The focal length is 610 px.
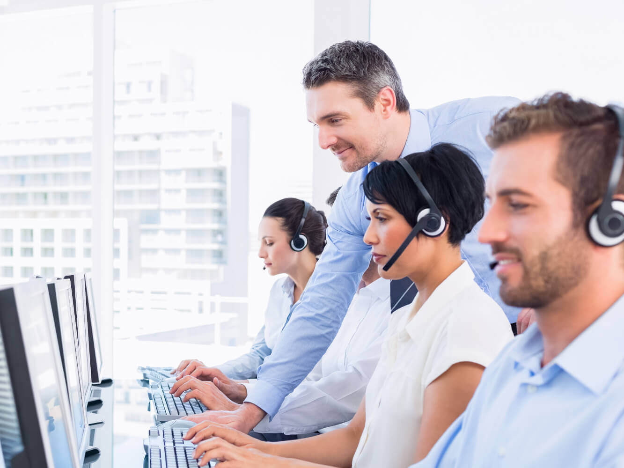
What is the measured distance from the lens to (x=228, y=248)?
32.0 feet

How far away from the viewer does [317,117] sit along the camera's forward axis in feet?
5.29

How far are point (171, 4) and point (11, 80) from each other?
5.62 meters

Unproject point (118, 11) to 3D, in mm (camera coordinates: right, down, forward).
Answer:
(-1197, -1378, 3689)

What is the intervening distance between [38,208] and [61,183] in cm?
83

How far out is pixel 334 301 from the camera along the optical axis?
1.74m

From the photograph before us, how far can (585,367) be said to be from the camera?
686 mm

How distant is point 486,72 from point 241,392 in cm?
208

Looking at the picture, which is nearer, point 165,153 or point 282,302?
point 282,302

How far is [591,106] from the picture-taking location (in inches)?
28.9

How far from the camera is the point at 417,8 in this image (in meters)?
3.23

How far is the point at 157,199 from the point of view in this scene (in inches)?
352

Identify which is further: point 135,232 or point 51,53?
point 135,232

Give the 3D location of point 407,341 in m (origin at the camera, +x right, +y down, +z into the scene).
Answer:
(0.18, 0.21, 1.17)

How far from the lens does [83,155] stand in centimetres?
960

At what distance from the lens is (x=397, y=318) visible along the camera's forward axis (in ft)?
4.37

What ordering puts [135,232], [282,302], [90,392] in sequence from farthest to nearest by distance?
[135,232], [282,302], [90,392]

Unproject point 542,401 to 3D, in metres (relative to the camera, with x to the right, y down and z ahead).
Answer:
(0.27, 0.20, 0.74)

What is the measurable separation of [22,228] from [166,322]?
300cm

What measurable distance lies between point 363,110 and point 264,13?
15.7ft

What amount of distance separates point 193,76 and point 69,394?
707 cm

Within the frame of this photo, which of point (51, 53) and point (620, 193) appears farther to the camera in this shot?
point (51, 53)

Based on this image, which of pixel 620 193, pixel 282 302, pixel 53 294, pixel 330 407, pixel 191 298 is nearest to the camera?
pixel 620 193
